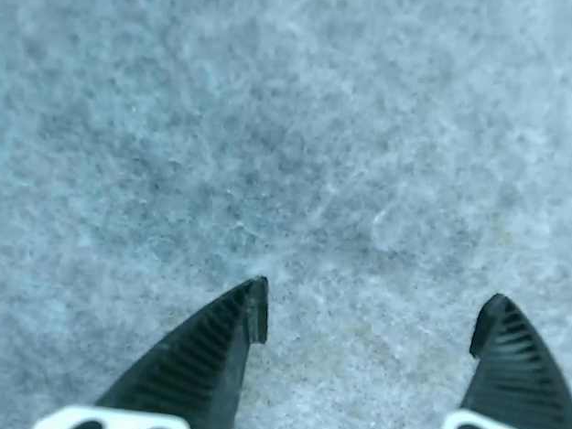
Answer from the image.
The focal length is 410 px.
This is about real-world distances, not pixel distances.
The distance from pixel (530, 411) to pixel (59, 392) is 12.3 centimetres.
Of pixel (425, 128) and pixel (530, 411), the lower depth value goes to pixel (530, 411).
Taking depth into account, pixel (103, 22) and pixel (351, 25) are 6.4 centimetres apart.
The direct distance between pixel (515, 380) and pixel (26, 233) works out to 12.6 centimetres.
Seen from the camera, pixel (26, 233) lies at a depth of 11.6 centimetres.
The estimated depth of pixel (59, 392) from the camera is 12.3 centimetres.
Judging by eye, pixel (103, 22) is 10.8 centimetres from the camera.
